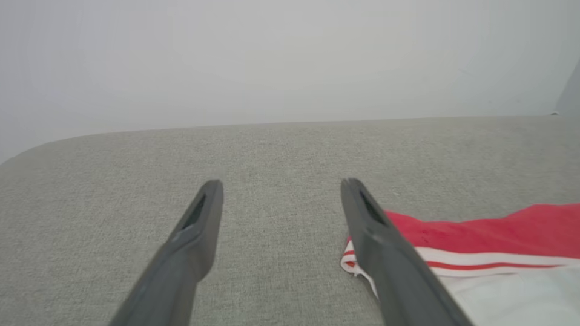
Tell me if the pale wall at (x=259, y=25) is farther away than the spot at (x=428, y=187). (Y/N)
Y
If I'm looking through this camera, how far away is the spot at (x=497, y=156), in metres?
0.326 m.
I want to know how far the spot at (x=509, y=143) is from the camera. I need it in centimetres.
Roughly 35.1 cm from the viewpoint.
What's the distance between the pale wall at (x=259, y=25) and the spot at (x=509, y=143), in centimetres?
39.7 cm
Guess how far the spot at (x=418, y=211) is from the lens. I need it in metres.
0.256 m, roughly.
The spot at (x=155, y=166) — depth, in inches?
Roughly 12.9 in.
